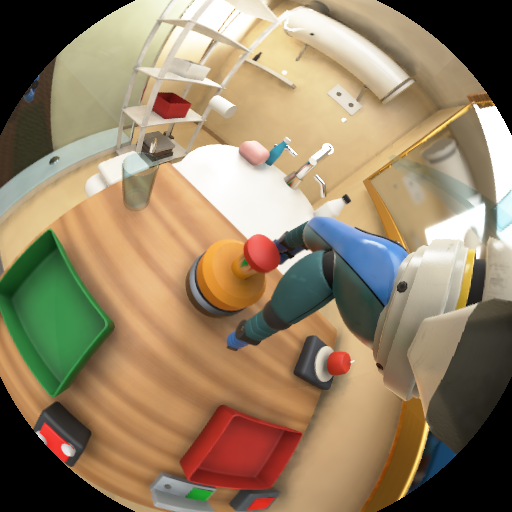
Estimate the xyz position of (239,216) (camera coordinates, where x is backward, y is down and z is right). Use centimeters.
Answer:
(-36.0, -8.5, -3.6)

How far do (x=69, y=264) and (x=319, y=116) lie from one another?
7.309 feet

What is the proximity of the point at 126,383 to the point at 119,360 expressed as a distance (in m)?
0.03

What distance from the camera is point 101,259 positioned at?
164mm

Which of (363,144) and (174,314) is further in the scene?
(363,144)

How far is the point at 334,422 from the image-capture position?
0.20 metres

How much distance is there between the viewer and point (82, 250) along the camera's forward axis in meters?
0.15

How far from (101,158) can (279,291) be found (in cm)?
191.5

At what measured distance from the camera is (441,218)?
0.25m

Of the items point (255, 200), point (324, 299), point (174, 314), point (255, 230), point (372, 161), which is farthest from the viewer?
point (372, 161)

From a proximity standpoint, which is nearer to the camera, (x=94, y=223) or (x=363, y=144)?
(x=94, y=223)

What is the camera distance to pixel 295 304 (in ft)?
0.28

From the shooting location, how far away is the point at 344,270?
2.56 inches

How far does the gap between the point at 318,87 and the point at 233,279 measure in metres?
2.24

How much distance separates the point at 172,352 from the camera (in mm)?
176

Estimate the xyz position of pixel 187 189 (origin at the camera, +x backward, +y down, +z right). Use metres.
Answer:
(-0.302, -0.132, -0.136)

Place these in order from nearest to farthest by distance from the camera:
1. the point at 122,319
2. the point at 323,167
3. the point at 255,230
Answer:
the point at 122,319, the point at 255,230, the point at 323,167

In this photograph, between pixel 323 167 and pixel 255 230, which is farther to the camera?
pixel 323 167

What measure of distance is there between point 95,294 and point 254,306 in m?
0.25

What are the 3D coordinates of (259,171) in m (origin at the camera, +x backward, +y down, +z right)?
(-0.506, -0.274, 0.011)

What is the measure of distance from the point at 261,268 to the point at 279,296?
6.4 centimetres

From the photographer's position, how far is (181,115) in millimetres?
1005

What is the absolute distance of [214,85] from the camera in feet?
2.81
